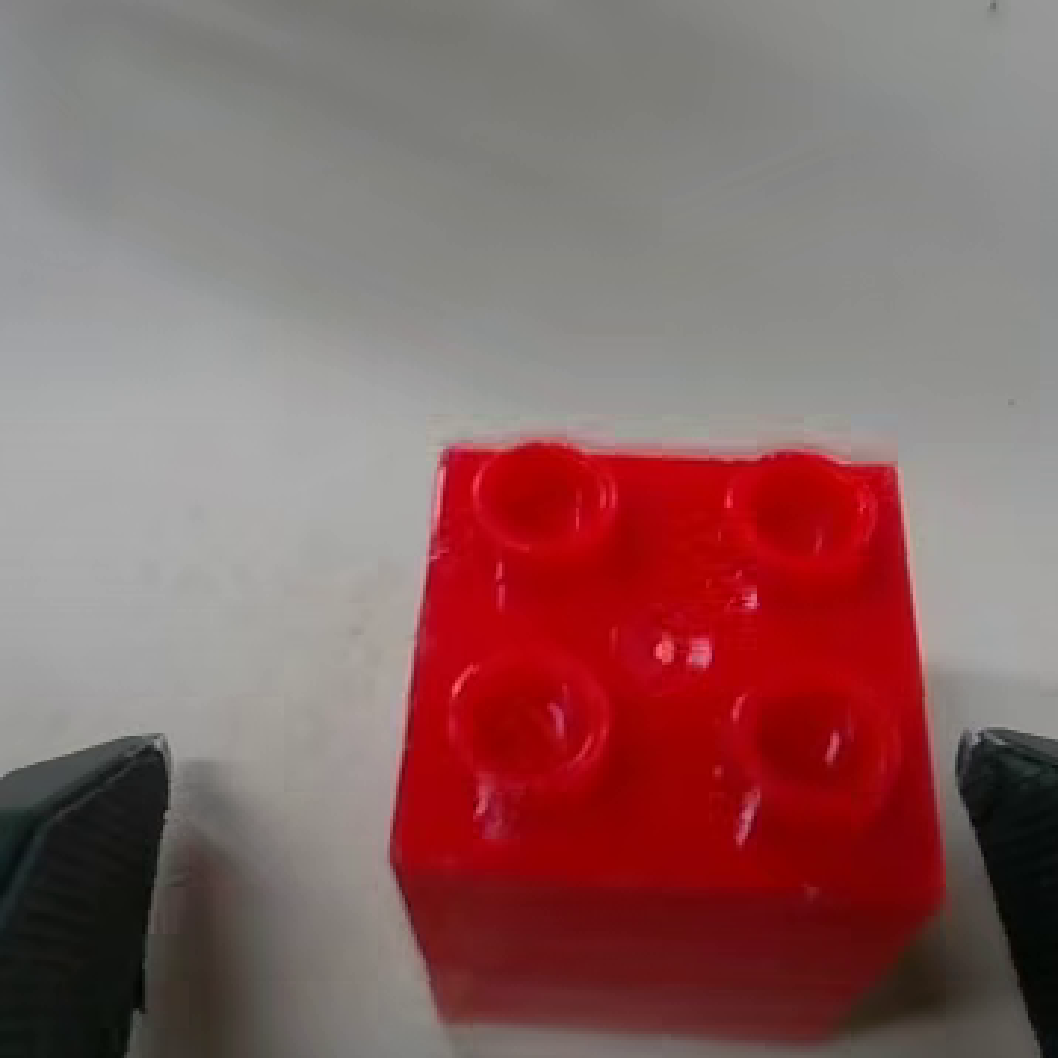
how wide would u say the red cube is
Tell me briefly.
To fit around the red cube, the fingers should spread 0.034m.
